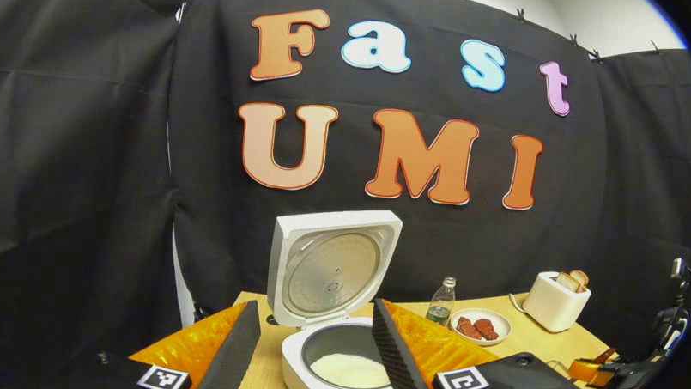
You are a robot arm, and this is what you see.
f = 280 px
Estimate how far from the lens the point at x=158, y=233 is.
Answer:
Its depth is about 76.6 cm.
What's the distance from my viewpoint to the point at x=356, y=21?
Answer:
Roughly 77.5 cm.
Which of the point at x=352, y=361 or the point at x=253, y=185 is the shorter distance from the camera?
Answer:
Going with the point at x=352, y=361.
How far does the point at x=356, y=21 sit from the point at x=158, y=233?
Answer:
Close to 107.5 cm.
